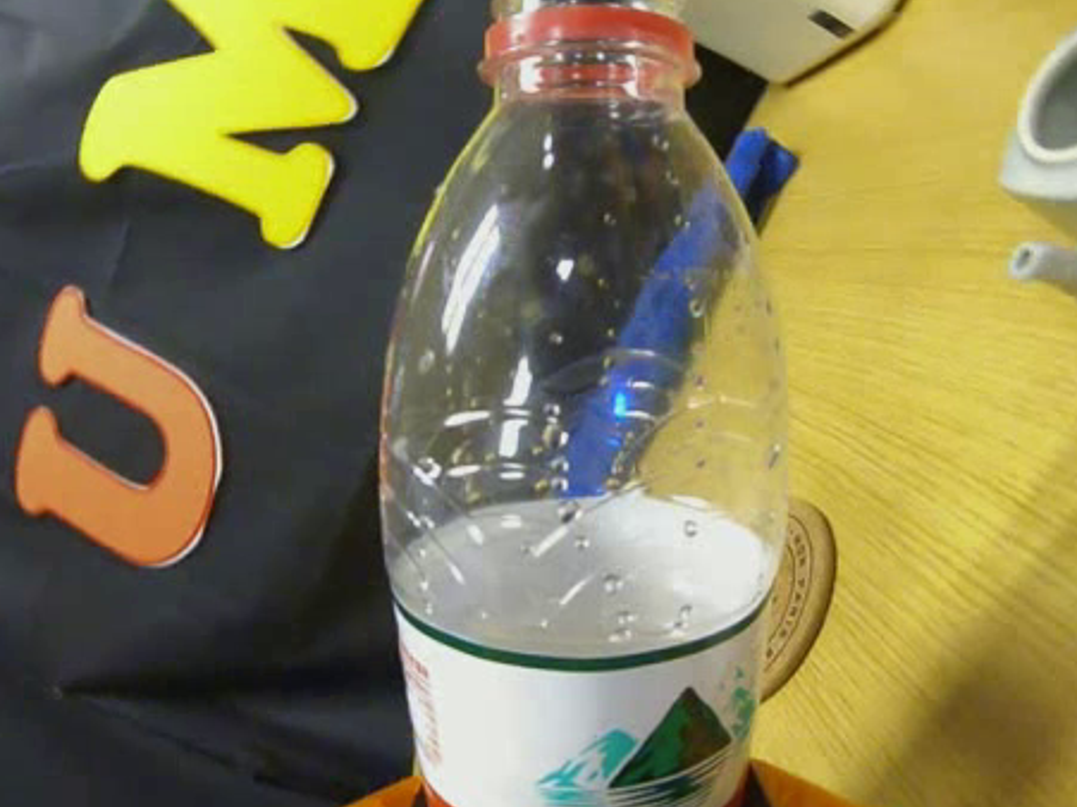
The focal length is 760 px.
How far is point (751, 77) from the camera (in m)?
0.64
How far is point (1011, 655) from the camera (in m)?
0.19
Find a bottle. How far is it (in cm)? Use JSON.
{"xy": [581, 471], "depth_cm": 9.1}
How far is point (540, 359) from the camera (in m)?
0.09
